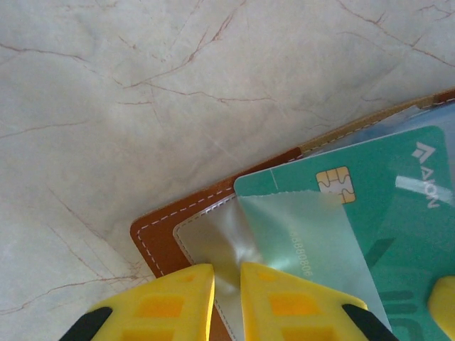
Input: If x-coordinates increased from the right edge toward the left edge, would the teal-green card at pixel (391, 180) have a higher x-coordinate than the brown leather at pixel (152, 230)?
Output: No.
Input: From the camera's own point of view, is the teal-green card at pixel (391, 180) toward its left or right?
Output: Right.
